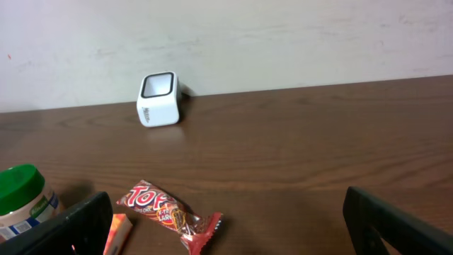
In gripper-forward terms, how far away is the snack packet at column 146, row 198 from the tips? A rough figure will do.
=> 15 cm.
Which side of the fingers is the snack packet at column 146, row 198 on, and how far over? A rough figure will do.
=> Left: 10 cm.
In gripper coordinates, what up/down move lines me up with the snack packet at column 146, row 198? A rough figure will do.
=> Down: 13 cm.
